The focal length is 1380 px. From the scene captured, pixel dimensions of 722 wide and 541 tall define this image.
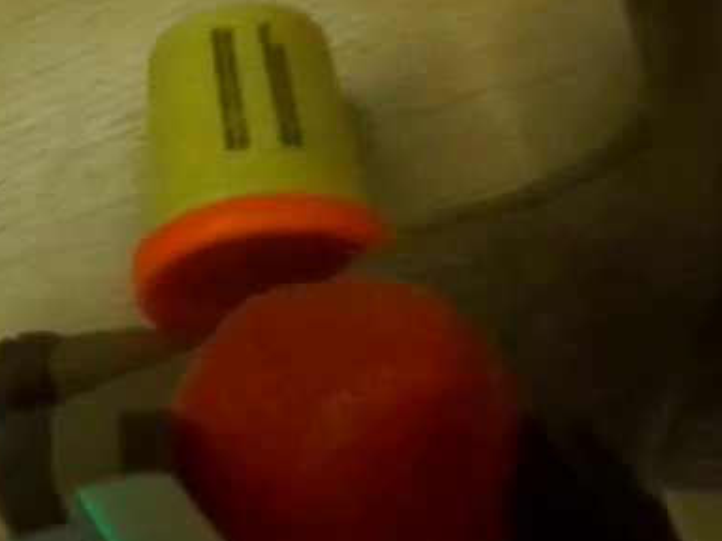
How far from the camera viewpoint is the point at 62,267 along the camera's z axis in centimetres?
29.8

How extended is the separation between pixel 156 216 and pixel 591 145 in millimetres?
92

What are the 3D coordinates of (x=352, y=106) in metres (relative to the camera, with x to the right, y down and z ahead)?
(-0.003, -0.035, 0.299)

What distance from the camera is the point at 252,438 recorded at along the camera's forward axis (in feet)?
0.505

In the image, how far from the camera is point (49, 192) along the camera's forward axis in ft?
0.995

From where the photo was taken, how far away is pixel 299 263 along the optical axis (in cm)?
24.7

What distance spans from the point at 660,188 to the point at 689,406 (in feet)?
0.116

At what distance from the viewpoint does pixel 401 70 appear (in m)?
0.300

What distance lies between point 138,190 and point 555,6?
9.5 centimetres

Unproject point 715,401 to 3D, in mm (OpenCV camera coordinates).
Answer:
(55, 21, 233)

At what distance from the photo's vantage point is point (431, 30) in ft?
0.990

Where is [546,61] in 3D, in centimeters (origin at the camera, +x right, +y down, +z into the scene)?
(3.7, -4.3, 29.7)

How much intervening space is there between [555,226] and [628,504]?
0.084 meters

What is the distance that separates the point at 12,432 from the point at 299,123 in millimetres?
77

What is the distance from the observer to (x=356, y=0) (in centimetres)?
30.6

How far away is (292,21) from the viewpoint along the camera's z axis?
268mm

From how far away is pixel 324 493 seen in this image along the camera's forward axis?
15.2 centimetres
